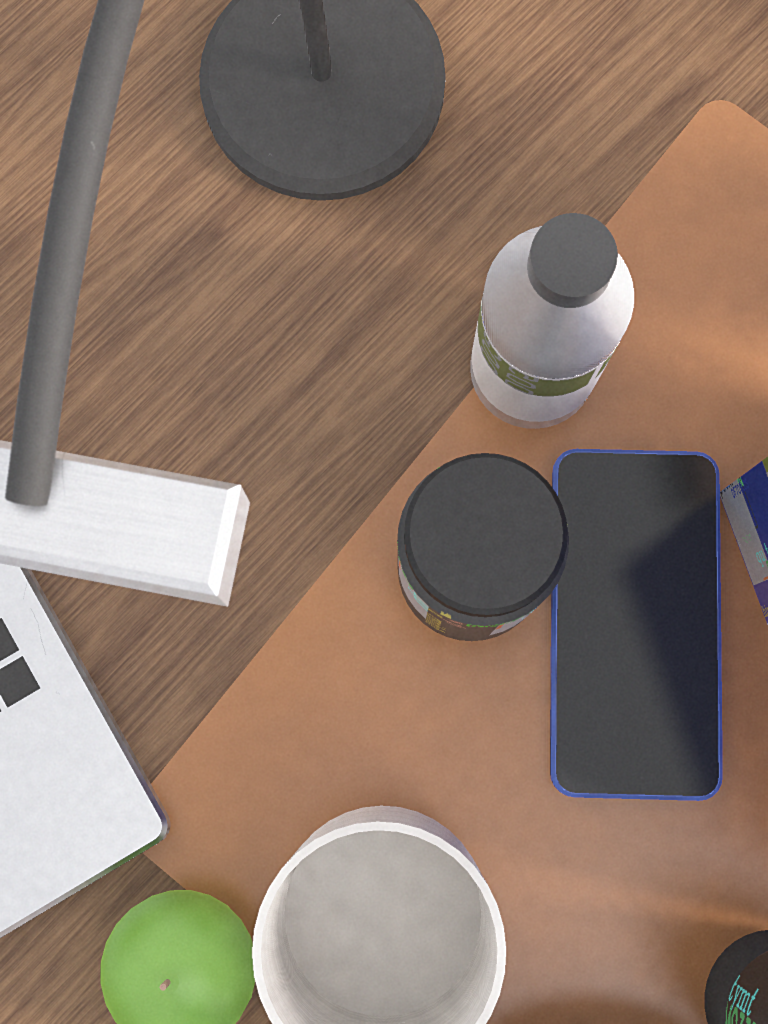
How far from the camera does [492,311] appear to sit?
52.8cm

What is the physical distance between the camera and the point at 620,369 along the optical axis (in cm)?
63.7

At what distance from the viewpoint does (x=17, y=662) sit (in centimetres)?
60.8

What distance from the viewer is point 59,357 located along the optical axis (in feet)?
0.992

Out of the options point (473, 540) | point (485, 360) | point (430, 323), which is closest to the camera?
point (473, 540)

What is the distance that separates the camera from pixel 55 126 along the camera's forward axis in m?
0.659

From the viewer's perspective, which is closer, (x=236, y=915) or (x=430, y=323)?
(x=236, y=915)

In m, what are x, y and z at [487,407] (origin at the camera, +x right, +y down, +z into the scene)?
(0.046, -0.047, 0.633)

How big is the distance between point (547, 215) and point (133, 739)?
0.983 feet

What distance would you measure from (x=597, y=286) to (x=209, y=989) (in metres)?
0.303

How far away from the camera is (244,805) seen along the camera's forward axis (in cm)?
61.0

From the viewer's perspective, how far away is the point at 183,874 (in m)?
0.606

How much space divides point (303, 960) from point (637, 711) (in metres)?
0.176

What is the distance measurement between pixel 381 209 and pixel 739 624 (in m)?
0.247

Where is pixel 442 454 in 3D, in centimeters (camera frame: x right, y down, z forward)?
(2.6, -2.6, 63.2)

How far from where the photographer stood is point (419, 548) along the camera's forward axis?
50.6 cm

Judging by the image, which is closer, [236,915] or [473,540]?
[473,540]

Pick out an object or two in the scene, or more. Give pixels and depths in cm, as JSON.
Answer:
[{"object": "bottle", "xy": [550, 321], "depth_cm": 50.9}]
